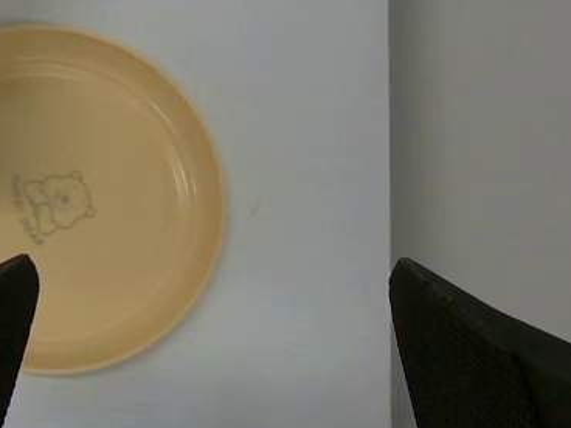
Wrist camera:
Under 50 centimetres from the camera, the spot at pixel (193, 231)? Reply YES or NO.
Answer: YES
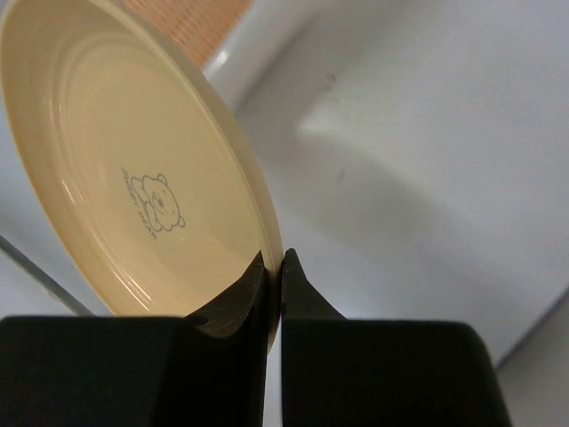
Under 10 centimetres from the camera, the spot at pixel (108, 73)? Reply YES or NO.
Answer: NO
